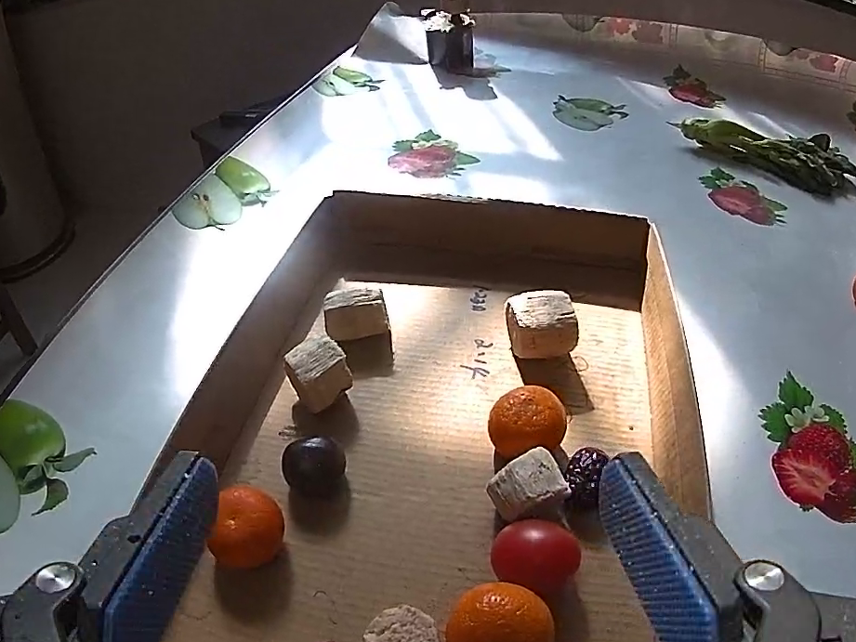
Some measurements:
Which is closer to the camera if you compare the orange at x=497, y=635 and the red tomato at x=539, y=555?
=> The orange is closer.
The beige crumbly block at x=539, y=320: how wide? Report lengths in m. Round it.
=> Maybe 0.03 m.
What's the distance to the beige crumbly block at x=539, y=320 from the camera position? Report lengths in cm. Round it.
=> The depth is 27 cm.
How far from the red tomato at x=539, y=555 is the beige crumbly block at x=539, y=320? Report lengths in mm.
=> They're about 117 mm apart.
